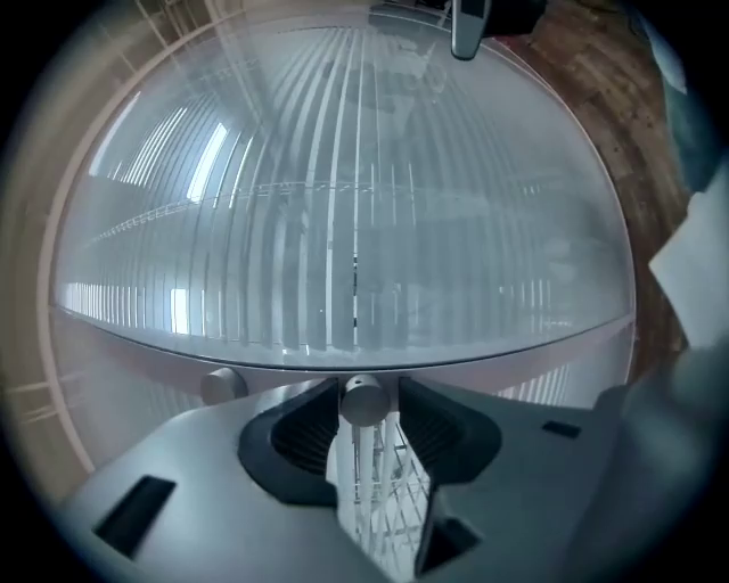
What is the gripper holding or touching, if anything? It is at a round silver-grey knob, between its fingertips.
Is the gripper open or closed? The gripper is open, with a gap between its two fingers.
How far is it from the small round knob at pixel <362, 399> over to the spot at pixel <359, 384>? Roughly 0.9 cm
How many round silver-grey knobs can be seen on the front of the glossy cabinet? Two
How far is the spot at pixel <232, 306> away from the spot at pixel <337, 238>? Roughly 10.5 cm
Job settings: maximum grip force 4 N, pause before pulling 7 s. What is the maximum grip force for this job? 4 N
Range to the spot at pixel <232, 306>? Roughly 12.0 cm
